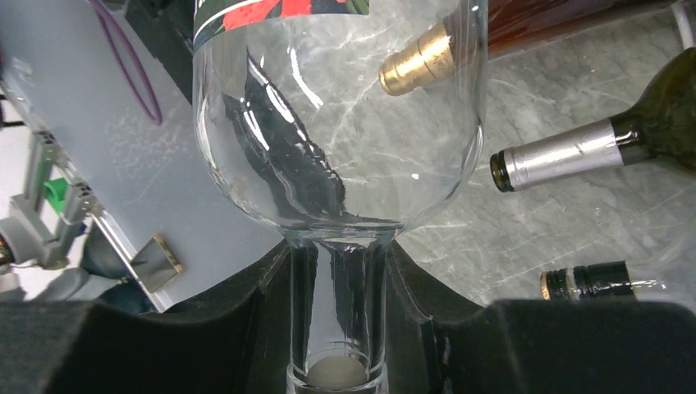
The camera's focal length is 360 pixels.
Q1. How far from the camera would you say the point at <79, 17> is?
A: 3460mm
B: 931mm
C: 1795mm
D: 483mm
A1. D

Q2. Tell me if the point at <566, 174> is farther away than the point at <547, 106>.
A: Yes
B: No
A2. B

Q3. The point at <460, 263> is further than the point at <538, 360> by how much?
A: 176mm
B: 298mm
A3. B

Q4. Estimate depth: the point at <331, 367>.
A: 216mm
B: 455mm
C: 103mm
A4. C

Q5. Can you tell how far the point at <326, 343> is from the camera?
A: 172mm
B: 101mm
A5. B

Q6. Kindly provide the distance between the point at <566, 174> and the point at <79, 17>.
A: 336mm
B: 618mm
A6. B

